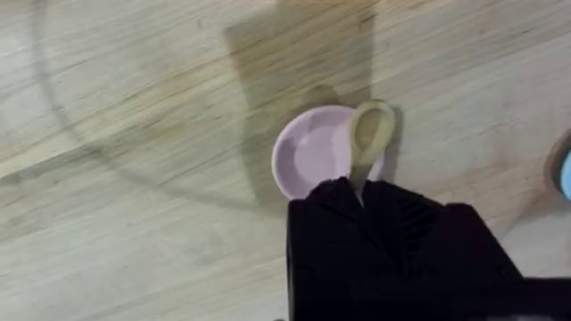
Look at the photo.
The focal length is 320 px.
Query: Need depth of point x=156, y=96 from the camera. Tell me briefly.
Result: Around 208 mm.
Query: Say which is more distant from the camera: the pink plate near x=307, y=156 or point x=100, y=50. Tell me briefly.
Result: The pink plate near x=307, y=156 sits farther back.
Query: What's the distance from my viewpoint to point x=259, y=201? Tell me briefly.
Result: Close to 249 mm.
